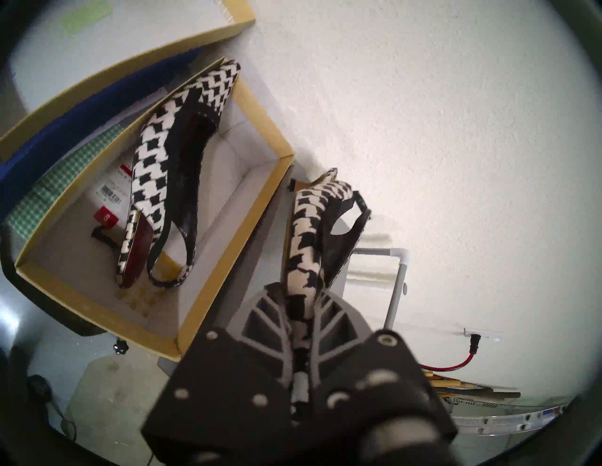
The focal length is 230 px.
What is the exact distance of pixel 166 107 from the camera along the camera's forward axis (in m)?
0.176

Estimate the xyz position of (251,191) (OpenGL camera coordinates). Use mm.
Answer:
(-62, 50, -303)

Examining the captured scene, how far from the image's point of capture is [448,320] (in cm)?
59.6

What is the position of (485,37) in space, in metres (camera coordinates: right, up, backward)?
(0.175, 0.178, -0.154)

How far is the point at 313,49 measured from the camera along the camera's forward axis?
24.1 centimetres

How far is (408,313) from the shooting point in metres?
0.669

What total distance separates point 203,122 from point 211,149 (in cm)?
10.3

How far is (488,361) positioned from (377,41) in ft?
3.550

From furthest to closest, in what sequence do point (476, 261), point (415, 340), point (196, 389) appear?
point (415, 340)
point (476, 261)
point (196, 389)

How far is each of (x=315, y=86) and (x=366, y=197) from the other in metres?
0.193

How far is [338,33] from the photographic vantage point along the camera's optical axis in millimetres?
216

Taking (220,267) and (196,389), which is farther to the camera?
(220,267)

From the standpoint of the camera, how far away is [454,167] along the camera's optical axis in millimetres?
277

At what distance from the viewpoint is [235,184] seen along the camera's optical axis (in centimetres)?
34.2

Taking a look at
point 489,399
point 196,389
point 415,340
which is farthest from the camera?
point 489,399

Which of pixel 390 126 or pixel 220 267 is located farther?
pixel 390 126

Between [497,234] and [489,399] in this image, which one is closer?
[497,234]

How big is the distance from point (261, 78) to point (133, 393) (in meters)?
1.330

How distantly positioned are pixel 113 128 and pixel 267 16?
0.712 feet

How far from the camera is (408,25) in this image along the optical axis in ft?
0.600

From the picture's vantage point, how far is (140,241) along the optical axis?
19.7cm

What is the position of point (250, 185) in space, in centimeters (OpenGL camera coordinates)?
(-6.5, 6.0, -31.6)

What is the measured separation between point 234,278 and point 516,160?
1.155 feet
